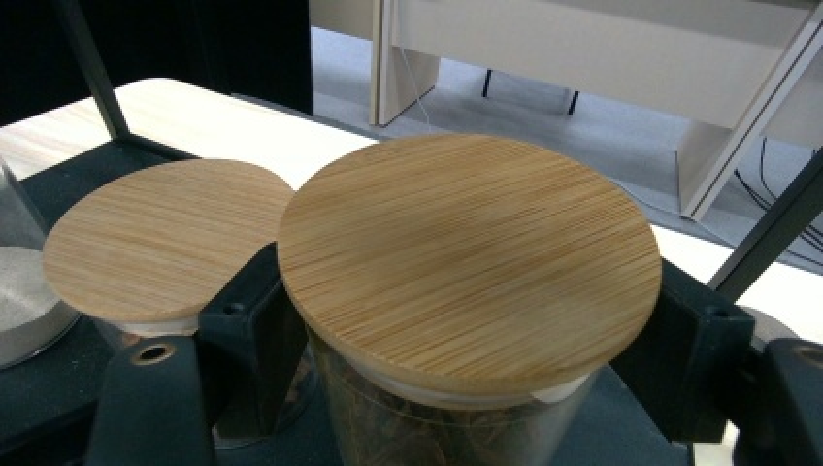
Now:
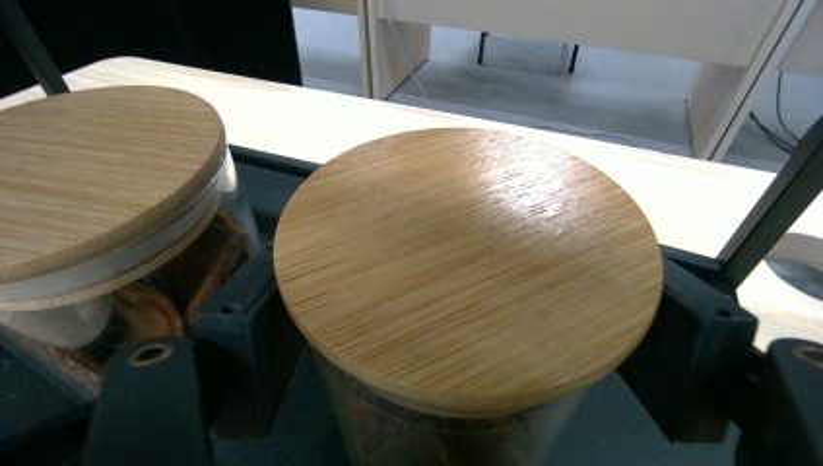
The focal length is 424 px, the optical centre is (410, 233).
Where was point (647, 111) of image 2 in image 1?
[639, 159]
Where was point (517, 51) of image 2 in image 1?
[520, 88]
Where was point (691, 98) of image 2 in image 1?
[682, 151]
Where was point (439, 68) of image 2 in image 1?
[445, 97]
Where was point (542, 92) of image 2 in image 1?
[541, 130]
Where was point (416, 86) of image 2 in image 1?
[421, 112]
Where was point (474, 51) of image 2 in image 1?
[480, 84]
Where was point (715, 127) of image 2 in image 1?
[701, 181]
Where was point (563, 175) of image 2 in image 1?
moved
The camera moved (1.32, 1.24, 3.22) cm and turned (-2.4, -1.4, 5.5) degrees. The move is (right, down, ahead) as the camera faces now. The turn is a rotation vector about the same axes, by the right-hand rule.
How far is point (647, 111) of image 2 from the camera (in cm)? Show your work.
Same point in image 1: (639, 159)
Lens distortion: small
Without the rotation = (639, 159) rotated by (2.4, 1.4, -5.5) degrees = (646, 117)
Shift in y = 117 - 111 = 6 px, too small to triangulate
Depth ~ 168.6 cm
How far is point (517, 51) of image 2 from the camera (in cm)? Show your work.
Same point in image 1: (520, 88)
Lens distortion: small
Without the rotation = (520, 88) rotated by (2.4, 1.4, -5.5) degrees = (517, 56)
Shift in y = 56 - 51 = 5 px, too small to triangulate
Depth ~ 212.9 cm
